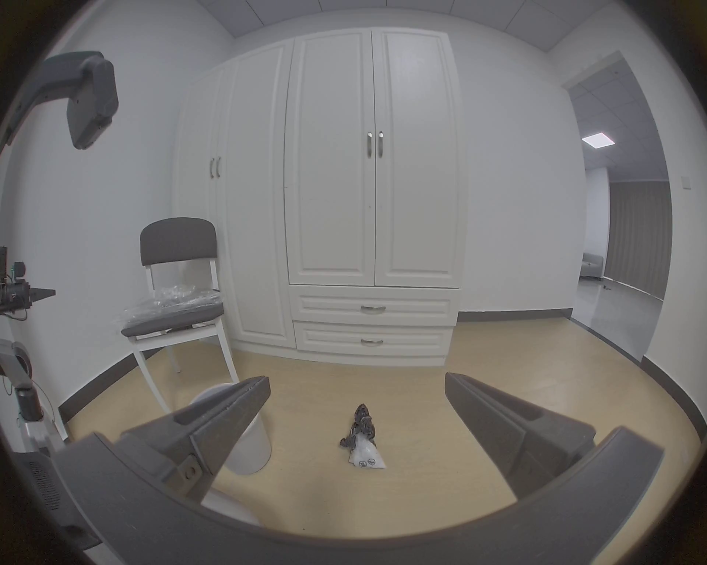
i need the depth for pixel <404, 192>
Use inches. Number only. 28.3
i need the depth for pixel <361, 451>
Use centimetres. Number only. 46.5
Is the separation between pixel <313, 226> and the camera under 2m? yes
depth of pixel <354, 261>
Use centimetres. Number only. 82.0
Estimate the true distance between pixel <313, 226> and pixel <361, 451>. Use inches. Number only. 33.5
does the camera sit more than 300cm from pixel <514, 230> no
